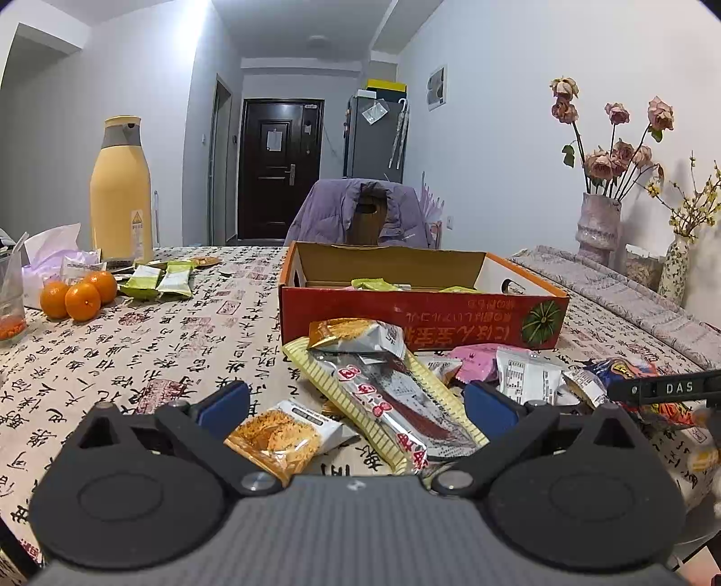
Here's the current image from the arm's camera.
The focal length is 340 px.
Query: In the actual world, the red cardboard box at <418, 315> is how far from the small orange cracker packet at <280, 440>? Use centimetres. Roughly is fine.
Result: 18 centimetres
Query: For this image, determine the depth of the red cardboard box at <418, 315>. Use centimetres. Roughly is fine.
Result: 32 centimetres
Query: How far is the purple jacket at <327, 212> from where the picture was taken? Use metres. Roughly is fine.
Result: 1.32 metres
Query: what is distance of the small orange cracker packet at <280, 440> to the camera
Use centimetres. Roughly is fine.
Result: 19 centimetres
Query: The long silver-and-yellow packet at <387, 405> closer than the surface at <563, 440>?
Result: no
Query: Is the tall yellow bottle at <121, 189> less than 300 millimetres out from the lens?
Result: no
